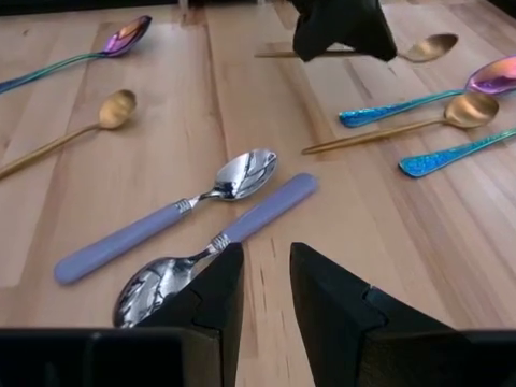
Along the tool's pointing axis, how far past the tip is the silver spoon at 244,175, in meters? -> 0.142 m
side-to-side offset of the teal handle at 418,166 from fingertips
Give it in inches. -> right 5.1 in
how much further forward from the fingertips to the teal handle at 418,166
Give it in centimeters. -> 16.7 cm
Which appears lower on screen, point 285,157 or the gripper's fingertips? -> the gripper's fingertips
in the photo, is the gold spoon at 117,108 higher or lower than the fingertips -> higher
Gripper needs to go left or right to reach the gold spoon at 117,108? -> left
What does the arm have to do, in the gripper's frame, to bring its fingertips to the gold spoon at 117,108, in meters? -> left 0.117 m, then up 0.020 m, then forward 0.216 m
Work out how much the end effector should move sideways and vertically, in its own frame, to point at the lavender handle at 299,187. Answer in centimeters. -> right 3.4 cm, then down 2.9 cm
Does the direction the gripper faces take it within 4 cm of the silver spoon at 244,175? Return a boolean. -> true
